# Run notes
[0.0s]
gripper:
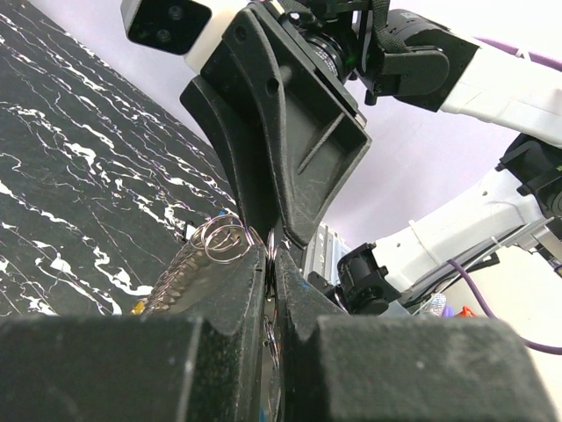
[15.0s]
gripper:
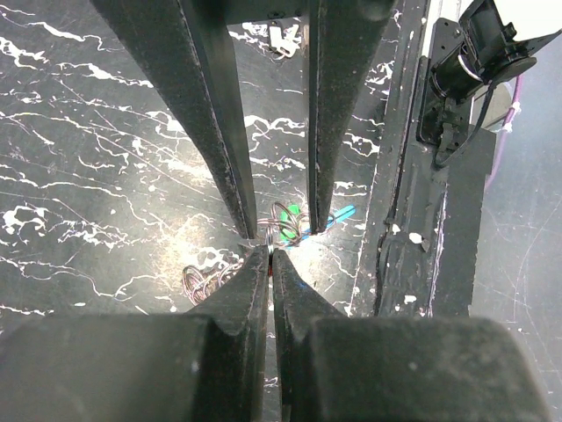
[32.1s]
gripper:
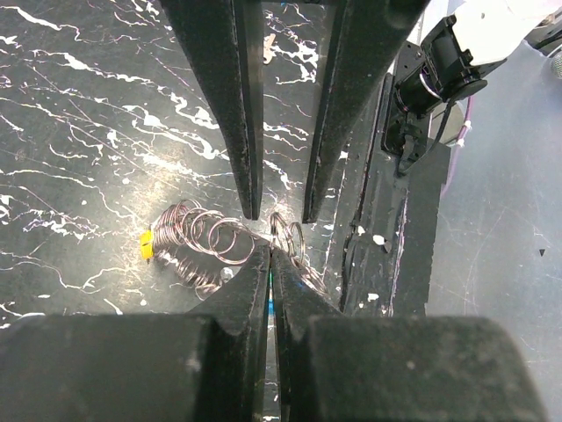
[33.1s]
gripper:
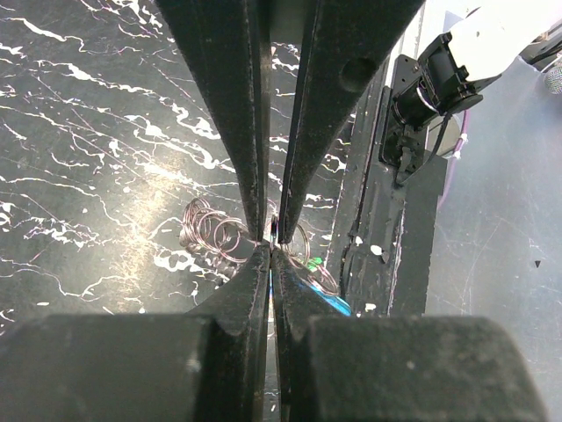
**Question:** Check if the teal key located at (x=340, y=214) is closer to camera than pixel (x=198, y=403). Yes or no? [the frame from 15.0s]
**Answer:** no

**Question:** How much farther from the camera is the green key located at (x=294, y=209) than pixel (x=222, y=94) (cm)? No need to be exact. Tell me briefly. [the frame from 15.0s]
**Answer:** Around 32 cm deeper.

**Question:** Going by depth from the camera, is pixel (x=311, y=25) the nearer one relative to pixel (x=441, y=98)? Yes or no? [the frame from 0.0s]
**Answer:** yes

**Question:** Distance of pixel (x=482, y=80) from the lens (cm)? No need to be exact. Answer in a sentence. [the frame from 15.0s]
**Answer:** I'd estimate 41 cm.

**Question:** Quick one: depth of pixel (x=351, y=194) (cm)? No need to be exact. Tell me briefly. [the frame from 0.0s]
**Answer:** Roughly 76 cm from the viewpoint.

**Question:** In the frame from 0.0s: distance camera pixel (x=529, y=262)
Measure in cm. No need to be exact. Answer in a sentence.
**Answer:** The depth is 210 cm.

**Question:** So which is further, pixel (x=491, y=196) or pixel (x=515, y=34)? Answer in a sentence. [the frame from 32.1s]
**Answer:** The more distant is pixel (x=491, y=196).

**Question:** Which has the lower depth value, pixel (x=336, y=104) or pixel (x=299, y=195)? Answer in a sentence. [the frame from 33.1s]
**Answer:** The nearer one is pixel (x=336, y=104).

